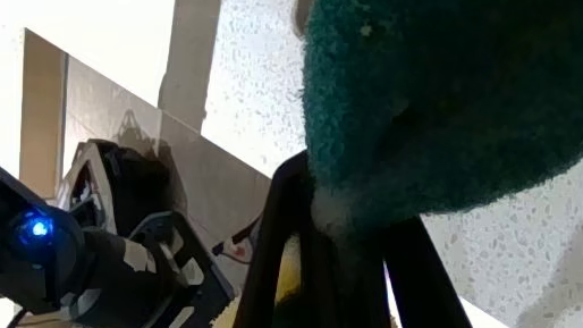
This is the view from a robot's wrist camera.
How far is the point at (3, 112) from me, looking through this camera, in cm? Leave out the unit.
123.0
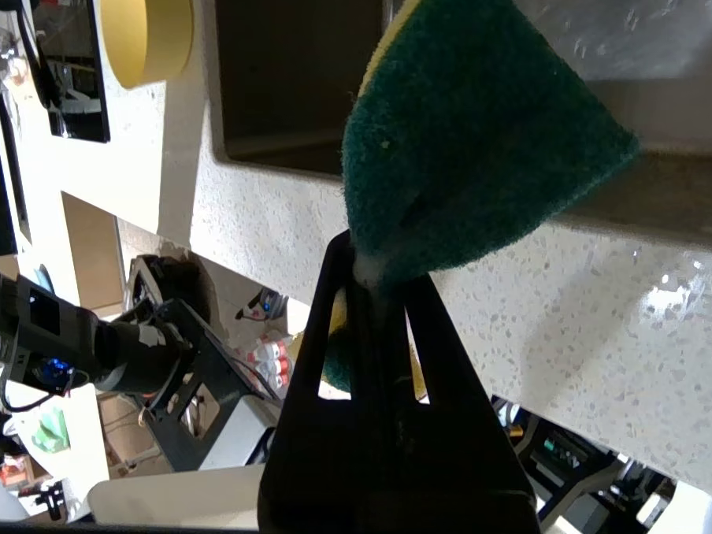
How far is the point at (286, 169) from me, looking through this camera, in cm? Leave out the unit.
40.1
